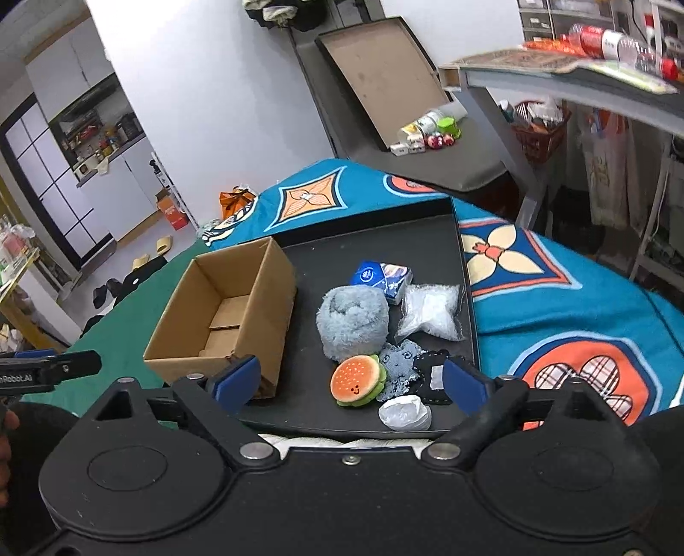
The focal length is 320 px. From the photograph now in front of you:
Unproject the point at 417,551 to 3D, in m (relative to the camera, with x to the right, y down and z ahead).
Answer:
(0.009, 0.039, 0.033)

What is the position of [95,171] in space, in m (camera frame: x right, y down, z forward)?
(-1.987, -0.853, 1.767)

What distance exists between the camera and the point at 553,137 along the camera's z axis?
1.586ft

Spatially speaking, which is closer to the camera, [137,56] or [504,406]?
[504,406]

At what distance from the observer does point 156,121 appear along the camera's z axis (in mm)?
1135

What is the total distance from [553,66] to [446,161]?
0.383 m

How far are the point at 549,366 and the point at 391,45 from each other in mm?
931

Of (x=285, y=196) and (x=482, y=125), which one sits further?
(x=285, y=196)

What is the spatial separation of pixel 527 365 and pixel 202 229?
4.813ft

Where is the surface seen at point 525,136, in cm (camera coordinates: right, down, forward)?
(32.8, -27.6, 49.5)

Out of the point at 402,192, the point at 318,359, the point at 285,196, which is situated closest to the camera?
the point at 318,359

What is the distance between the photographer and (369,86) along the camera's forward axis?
0.748 metres

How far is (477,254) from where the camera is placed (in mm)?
383

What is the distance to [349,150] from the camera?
0.803 m

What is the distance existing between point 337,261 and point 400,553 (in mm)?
437

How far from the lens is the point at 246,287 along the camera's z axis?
17.61 inches

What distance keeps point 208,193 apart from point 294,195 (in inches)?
39.75

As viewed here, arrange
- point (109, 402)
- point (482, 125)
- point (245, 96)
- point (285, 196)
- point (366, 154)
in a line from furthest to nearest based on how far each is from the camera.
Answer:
point (245, 96), point (366, 154), point (285, 196), point (482, 125), point (109, 402)

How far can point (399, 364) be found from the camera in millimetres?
297

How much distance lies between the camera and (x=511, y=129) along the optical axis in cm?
46.1

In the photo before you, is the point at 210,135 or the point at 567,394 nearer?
the point at 567,394

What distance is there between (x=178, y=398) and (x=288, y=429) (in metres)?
0.225

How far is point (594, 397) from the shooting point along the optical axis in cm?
6.8
